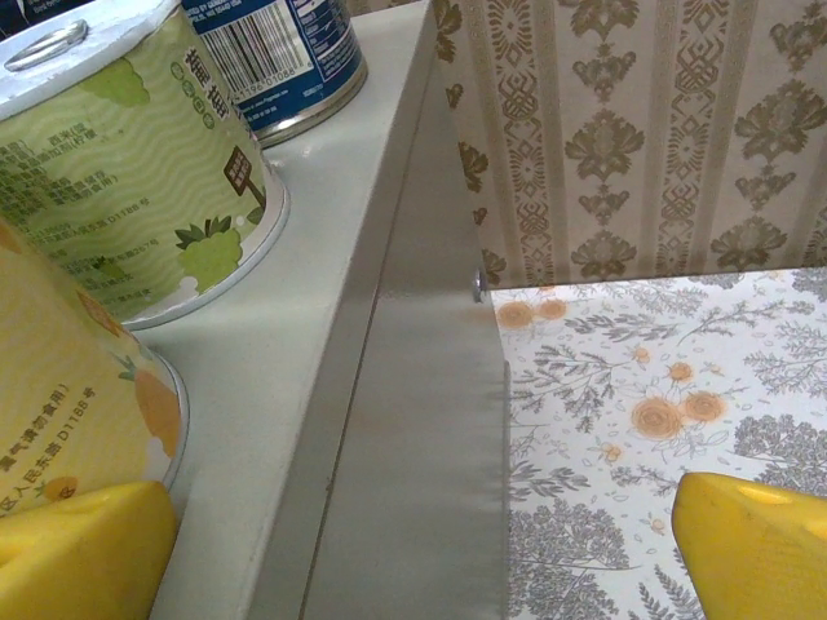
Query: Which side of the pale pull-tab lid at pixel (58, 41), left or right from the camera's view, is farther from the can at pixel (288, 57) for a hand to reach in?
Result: left
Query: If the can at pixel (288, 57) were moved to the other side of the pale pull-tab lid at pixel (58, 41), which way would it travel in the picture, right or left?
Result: left
